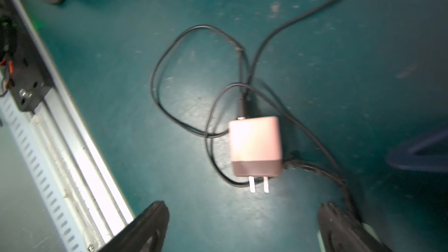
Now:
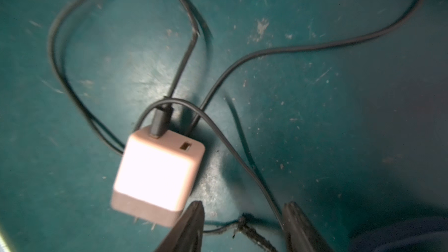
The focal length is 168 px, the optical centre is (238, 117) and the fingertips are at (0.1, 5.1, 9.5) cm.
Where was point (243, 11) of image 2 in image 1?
[260, 1]
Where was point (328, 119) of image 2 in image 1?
[340, 56]
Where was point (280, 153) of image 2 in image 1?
[307, 92]
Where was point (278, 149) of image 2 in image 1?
[305, 89]
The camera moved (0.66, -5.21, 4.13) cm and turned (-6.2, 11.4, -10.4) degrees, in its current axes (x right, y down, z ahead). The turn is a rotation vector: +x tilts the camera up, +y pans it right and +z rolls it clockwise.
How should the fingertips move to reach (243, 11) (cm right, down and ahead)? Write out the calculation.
In image 1: (260, 1)
Lens distortion: small, but non-square pixels can throw off triangulation
Estimated depth ≈ 10.8 cm
Right of the camera ≈ 0.3 cm
Down from the camera ≈ -6.4 cm
From the fingertips = (right, down, depth) - fingertips = (0.3, -6.4, 10.8) - (0.1, 5.1, 9.5) = (0.2, -11.5, 1.3) cm
Is that point where the fingertips would close? no
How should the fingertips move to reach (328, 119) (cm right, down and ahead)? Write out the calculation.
In image 1: (340, 56)
Lens distortion: small
With the camera's turn undone = (340, 56) rotated by (6.2, -11.4, 10.4) degrees = (312, 58)
Disparity in y = 58 - 119 = -61 px
Pixels from centre = 58 - 117 = -59 px
Depth = (focal length * move down - pixels from centre * move ahead) / disparity = (168 * (-5.21) - (-59) * 4.13) / (-61) = (-875.28 - (-243.67)) / (-61) = -631.61 / (-61) = 10.4 cm
Right of the camera = (x - centre x) * depth / focal length = (328 - 238) * 10.4 / 168 = 5.6 cm
Down from the camera = (y - centre y) * depth / focal length = (119 - 117) * 10.4 / 168 = 0.1 cm
From the fingertips = (right, down, depth) - fingertips = (5.6, 0.1, 10.4) - (0.1, 5.1, 9.5) = (5.5, -5.0, 0.9) cm
Is that point where the fingertips would close? no
